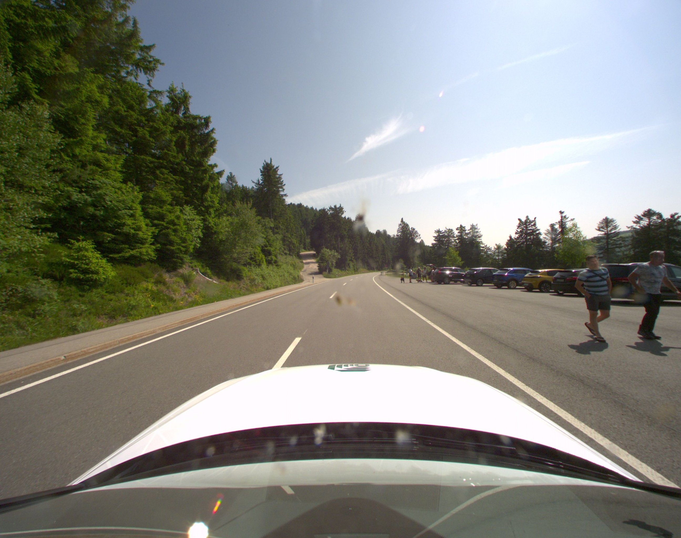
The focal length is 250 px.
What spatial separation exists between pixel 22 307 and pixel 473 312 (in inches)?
510

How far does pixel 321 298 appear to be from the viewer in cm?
1370

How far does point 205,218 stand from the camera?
63.0 ft

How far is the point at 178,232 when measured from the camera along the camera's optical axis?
14582 mm

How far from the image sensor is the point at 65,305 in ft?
24.4

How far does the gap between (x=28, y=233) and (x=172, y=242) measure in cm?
788

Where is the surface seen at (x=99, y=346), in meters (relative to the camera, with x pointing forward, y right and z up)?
(5.10, -4.91, -1.57)

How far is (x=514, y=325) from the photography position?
6.54m

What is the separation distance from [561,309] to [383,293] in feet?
28.1

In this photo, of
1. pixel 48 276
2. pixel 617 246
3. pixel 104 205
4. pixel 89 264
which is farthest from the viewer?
pixel 617 246

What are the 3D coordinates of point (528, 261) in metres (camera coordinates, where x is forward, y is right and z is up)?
(77.76, 55.81, 1.72)

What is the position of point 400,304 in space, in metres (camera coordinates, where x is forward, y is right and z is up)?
(10.74, 2.33, -1.52)

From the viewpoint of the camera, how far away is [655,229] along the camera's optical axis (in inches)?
2136

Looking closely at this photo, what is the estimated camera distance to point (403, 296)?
13.6 m

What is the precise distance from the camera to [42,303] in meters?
6.95

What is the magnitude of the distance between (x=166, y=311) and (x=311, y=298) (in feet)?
21.1

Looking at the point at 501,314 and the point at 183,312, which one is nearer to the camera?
the point at 501,314

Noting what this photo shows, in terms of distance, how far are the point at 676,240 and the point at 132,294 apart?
3357 inches

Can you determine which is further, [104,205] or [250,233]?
[250,233]

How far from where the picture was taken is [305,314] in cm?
889

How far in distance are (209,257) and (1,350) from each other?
14962 mm

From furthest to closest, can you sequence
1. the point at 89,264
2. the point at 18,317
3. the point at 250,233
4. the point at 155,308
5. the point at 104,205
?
the point at 250,233 > the point at 104,205 > the point at 155,308 > the point at 89,264 > the point at 18,317

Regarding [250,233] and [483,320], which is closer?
[483,320]
